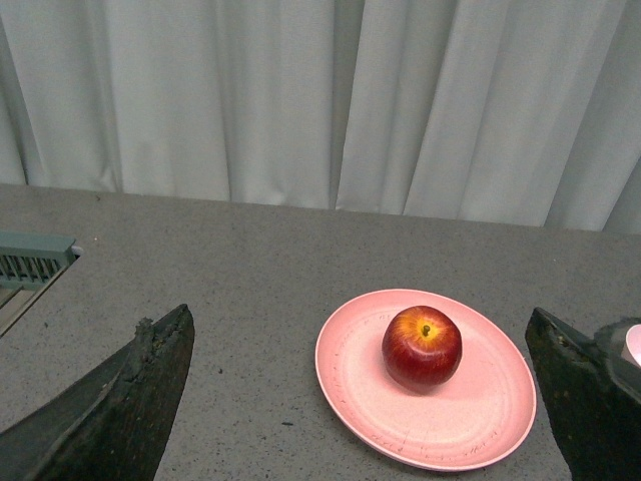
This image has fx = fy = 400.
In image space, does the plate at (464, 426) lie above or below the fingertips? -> below
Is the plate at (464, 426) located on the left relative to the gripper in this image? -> no
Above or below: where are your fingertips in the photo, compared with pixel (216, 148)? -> below
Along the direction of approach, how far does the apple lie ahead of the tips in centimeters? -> 21.0 cm
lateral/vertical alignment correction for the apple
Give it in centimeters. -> right 8.9 cm, down 20.5 cm
